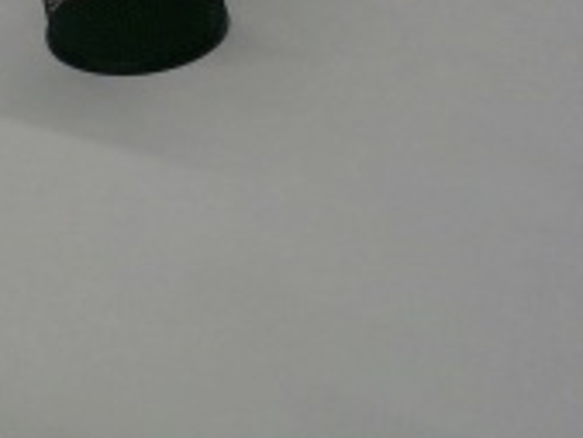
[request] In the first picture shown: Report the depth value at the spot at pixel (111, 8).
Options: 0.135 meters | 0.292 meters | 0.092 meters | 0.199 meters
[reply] 0.292 meters
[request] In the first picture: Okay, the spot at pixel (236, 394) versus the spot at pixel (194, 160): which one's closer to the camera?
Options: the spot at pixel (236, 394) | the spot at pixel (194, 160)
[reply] the spot at pixel (236, 394)
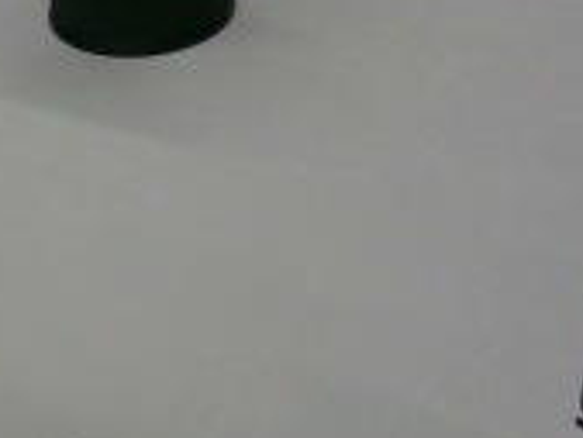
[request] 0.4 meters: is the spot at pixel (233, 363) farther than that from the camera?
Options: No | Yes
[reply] No
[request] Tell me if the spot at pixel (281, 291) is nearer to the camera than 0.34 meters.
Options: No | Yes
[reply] Yes
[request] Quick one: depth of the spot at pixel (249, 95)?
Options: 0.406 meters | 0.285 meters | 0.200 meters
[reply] 0.285 meters
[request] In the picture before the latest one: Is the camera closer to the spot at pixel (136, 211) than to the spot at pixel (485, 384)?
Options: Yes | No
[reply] No
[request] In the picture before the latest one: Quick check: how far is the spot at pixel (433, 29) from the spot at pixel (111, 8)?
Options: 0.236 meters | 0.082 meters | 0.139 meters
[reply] 0.139 meters
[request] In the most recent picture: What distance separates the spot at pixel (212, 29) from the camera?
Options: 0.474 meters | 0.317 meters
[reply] 0.317 meters
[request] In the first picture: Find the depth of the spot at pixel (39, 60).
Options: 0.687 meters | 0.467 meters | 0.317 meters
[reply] 0.317 meters
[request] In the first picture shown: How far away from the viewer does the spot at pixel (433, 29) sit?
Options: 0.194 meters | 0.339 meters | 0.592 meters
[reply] 0.339 meters
